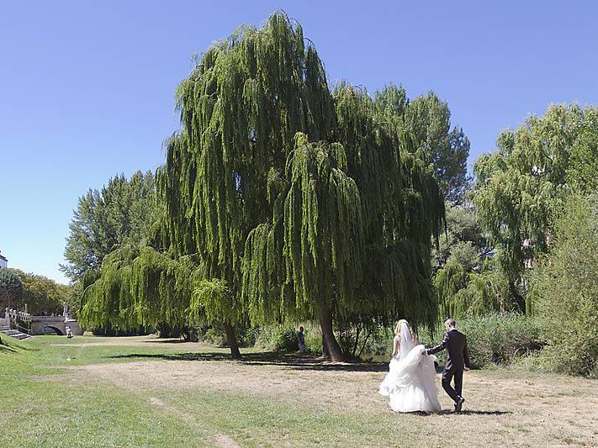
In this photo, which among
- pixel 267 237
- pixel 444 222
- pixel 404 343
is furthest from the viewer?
pixel 444 222

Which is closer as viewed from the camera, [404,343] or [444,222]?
[404,343]

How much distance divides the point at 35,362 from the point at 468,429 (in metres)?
19.6

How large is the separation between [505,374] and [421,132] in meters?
33.7

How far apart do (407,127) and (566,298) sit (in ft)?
36.7

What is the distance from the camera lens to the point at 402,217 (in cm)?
2287

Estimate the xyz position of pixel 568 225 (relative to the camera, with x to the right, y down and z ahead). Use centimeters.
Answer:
(840, 5, 1908)

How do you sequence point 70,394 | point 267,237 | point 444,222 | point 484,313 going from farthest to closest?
1. point 484,313
2. point 444,222
3. point 267,237
4. point 70,394

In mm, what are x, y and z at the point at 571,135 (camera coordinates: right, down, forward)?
(12919, -4188, 29068)

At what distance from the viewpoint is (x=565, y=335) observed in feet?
58.5

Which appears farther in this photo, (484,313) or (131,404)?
(484,313)

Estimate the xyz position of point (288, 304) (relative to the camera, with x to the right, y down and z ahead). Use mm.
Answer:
(-347, 2568, 19632)

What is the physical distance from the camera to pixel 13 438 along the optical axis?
26.9 ft

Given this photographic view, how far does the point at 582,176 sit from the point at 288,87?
14.0 meters

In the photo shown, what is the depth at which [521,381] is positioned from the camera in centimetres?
1615

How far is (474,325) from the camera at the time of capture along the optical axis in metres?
22.1

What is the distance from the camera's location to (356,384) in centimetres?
1547

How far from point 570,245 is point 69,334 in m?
54.2

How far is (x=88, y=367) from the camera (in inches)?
849

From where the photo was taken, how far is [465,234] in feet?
145

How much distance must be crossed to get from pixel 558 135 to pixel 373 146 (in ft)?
40.4

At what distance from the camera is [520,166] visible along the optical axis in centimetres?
3018
